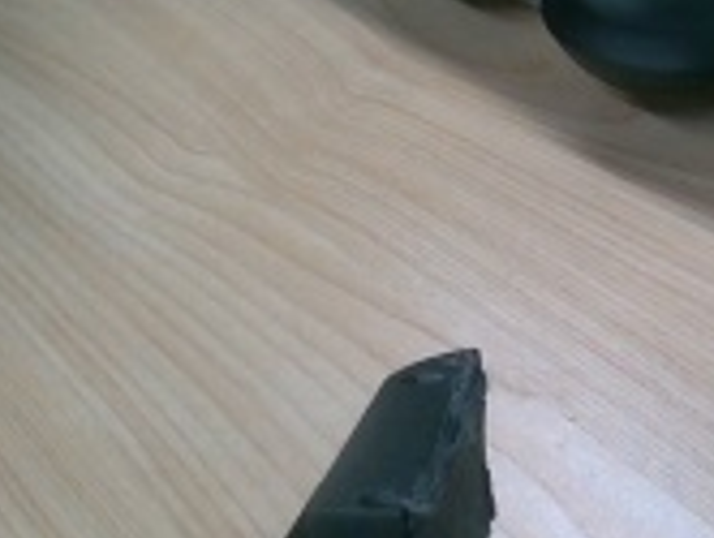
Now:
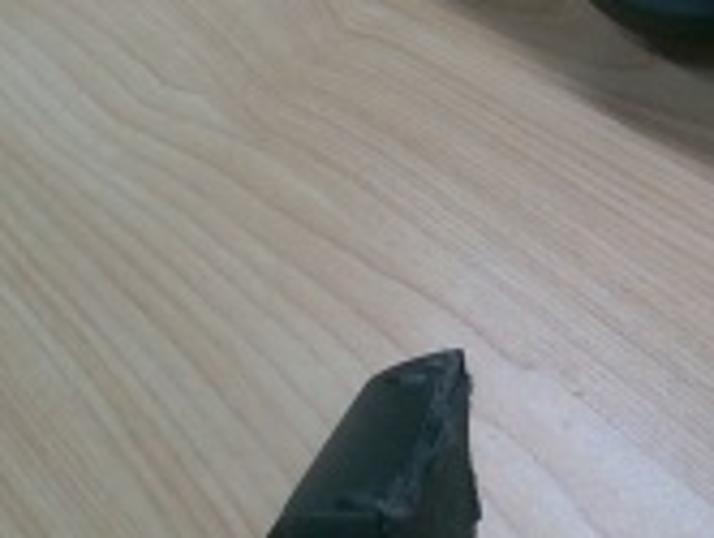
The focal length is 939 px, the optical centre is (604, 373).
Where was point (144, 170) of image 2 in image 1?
[167, 228]
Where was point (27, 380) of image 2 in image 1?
[64, 424]
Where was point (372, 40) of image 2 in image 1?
[376, 104]
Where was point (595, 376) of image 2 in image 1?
[588, 402]
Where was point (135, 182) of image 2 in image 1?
[160, 240]
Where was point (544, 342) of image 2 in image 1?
[540, 372]
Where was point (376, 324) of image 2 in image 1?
[384, 362]
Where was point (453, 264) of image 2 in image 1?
[455, 305]
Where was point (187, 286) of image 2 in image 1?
[209, 333]
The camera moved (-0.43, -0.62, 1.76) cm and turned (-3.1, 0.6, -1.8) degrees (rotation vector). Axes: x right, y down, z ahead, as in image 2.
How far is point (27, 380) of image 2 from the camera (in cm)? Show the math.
Same point in image 1: (64, 424)
Lens distortion: small
Corrected for the turn = (64, 424) rotated by (3.1, -0.6, 1.8) degrees = (51, 356)
Parallax in x = 51 - 27 = 24 px
Pixels from centre = 51 - 604 = -553 px
Depth = (focal length * move right - pixels from centre * move ahead) / parallax = (939 * (-0.43) - (-553) * 1.76) / 24 = (-403.77 - (-973.28)) / 24 = 569.51 / 24 = 23.7 cm
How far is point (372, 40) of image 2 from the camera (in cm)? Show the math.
Same point in image 1: (376, 104)
Lens distortion: small
Corrected for the turn = (376, 104) rotated by (3.1, -0.6, 1.8) degrees = (371, 40)
Parallax in x = 371 - 372 = -1 px, too small to triangulate
Estimated depth: about 28.9 cm
